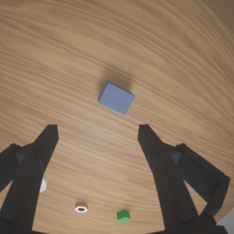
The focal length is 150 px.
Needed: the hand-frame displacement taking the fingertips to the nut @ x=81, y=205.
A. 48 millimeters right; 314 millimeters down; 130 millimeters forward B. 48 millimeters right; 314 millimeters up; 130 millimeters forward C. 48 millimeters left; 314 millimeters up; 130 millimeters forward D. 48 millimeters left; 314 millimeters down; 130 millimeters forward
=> D
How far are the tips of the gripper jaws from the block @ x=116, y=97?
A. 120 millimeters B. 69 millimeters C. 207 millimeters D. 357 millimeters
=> A
